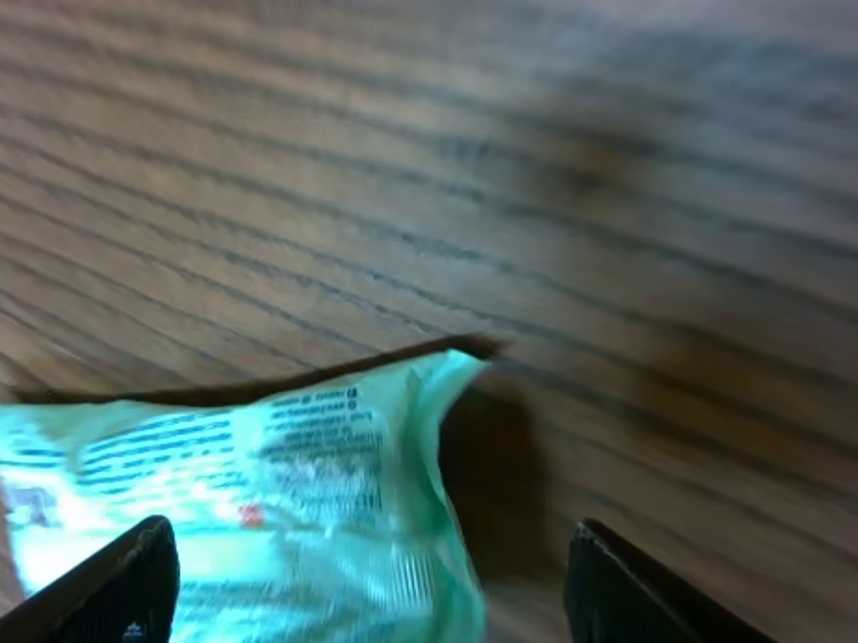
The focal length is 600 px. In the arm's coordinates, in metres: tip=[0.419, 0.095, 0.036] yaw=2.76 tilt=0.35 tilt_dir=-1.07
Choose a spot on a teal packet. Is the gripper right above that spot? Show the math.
Teal packet: at (292, 484)
Going straight down, the gripper lands at: (403, 481)
Offset right in the picture ≈ -0.024 m
Offset up in the picture ≈ -0.003 m
Picture right, in the arm's axes = (cos(yaw), sin(yaw)) = (cos(2.76), sin(2.76)) = (-0.928, 0.372)
Picture up, in the arm's axes = (-sin(yaw), cos(yaw)) = (-0.372, -0.928)
Move = offset right * picture right + offset up * picture up = -0.024 * (-0.928, 0.372) + (-0.003) * (-0.372, -0.928) = (0.023, -0.006) m
New position = tip + move = (0.419, 0.095) + (0.023, -0.006) = (0.442, 0.089) m
Distance to move = sqrt(0.023^2 + (-0.006)^2) = 0.024 m
Lined up (within 0.02 m)? 0.024 >= 0.02, so no
